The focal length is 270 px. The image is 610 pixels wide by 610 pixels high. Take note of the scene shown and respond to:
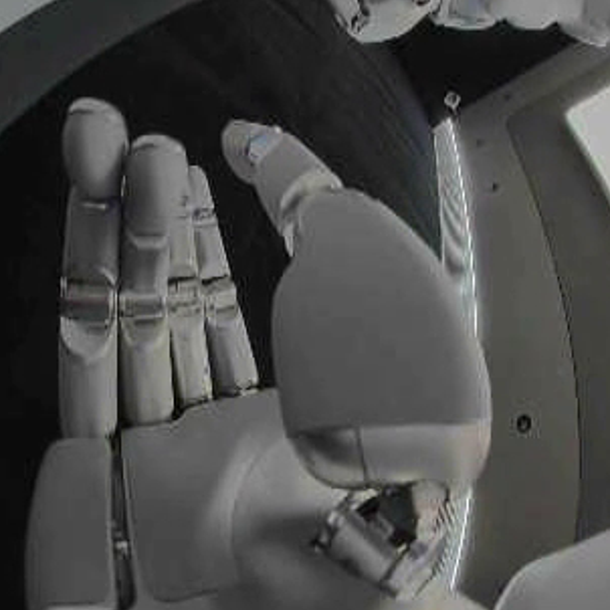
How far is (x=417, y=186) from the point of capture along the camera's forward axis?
192.3cm

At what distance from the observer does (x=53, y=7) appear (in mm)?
101

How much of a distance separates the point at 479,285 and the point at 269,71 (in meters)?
1.775

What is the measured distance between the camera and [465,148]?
2.342m

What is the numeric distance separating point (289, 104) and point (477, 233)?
5.780ft

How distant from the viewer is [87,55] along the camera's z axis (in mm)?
187

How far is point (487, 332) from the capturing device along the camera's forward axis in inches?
63.83

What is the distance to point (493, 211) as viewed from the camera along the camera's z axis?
188.9 centimetres

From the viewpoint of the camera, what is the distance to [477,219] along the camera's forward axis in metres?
1.983

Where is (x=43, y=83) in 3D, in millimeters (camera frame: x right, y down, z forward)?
(-264, -170, 148)

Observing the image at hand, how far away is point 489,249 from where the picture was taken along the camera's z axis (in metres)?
1.811

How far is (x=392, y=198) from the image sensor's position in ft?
5.061

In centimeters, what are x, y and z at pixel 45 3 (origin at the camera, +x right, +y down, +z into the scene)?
(-19.5, -17.7, 8.4)

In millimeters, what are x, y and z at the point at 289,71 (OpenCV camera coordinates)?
(-40, -788, 974)
